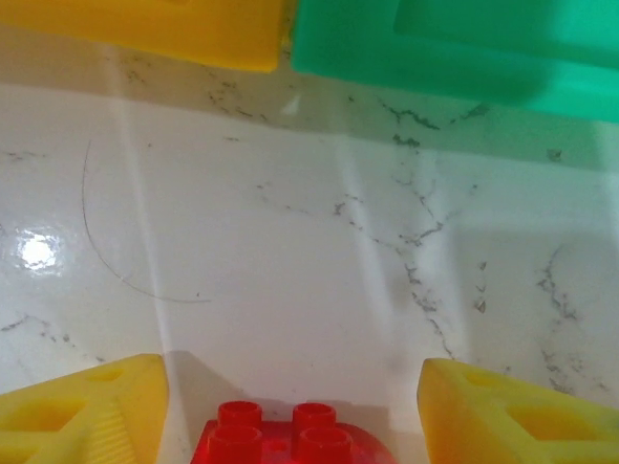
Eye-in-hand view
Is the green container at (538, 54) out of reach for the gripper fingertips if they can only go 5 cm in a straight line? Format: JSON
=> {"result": true}
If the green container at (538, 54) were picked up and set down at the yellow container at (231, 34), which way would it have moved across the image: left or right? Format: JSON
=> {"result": "left"}
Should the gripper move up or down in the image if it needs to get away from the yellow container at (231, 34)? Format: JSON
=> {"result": "down"}
